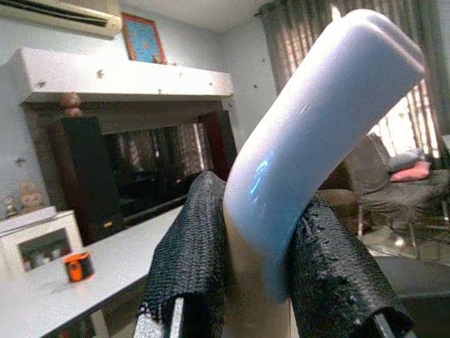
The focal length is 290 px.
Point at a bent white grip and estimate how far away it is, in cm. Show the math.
Location: (363, 63)
Endpoints: (234, 270), (389, 21)
Apparent size = sqrt((389 - 234)**2 + (270 - 21)**2) = 293 px
True size ~ 7.1 cm
Depth = focal length * true size / apparent size = 290 * 7.1 / 293 = 7.0 cm
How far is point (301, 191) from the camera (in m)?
0.068
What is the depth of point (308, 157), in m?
0.067
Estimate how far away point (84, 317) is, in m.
0.731
